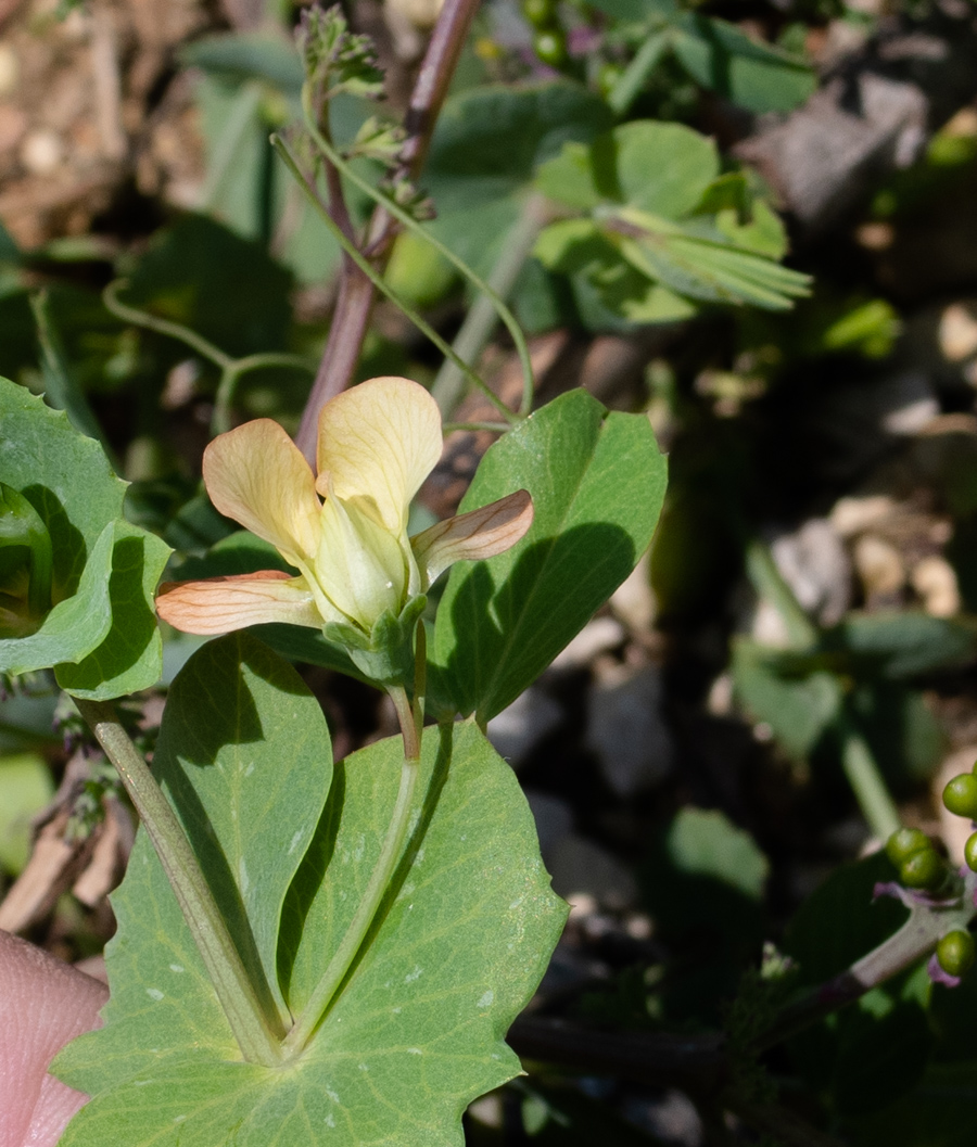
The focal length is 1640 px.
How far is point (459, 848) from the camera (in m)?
0.08
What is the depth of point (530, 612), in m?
0.09
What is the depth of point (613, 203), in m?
0.13
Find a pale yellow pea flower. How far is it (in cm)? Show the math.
Pixel: (339, 515)
Opposite edges: (160, 590), (524, 491)
Size in pixels = √((524 - 160)² + (590 - 491)²) = 377 px
Physical size ≈ 1.8 cm
Distance = focal length · physical size / size in pixels = 1640 · 1.8 / 377 = 7.8 cm
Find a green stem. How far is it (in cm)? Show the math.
Pixel: (190, 890)
Opposite edges: (93, 701), (273, 1066)
Size in pixels = √((273 - 93)² + (1066 - 701)²) = 407 px
Physical size ≈ 2.0 cm
Distance = focal length · physical size / size in pixels = 1640 · 2.0 / 407 = 8.1 cm
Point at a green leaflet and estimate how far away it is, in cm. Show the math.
Pixel: (555, 553)
Opposite edges: (460, 711), (619, 416)
Size in pixels = √((619 - 460)² + (711 - 416)²) = 335 px
Physical size ≈ 1.8 cm
Distance = focal length · physical size / size in pixels = 1640 · 1.8 / 335 = 8.8 cm
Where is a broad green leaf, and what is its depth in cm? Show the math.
Pixel: (245, 781)
Opposite edges: (232, 637), (280, 1005)
Size in pixels = √((280 - 232)² + (1005 - 637)²) = 371 px
Physical size ≈ 2.0 cm
Distance = focal length · physical size / size in pixels = 1640 · 2.0 / 371 = 8.8 cm
